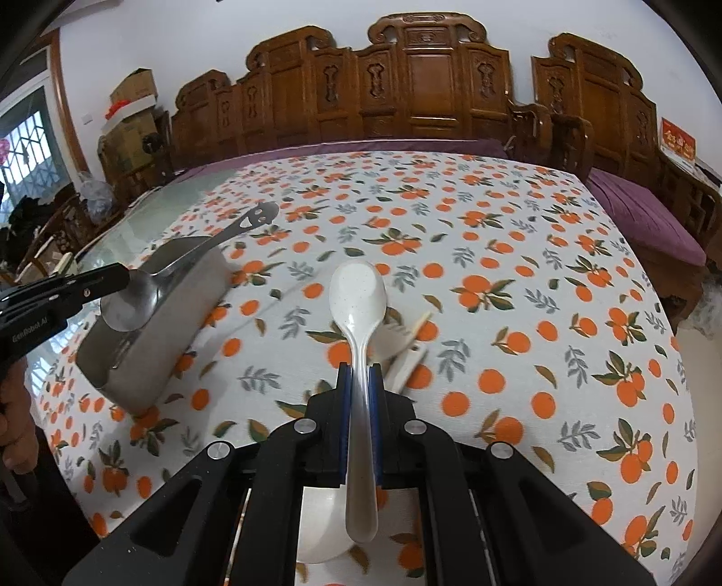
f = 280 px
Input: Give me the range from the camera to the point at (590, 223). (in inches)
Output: About 11.8 inches.
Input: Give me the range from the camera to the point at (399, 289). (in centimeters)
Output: About 25.5 centimeters.
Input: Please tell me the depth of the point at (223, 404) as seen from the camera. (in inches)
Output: About 7.6 inches.
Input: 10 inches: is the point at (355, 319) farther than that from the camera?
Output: No.
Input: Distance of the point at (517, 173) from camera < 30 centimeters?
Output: No.
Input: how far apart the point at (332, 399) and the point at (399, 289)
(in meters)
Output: About 0.174 meters.
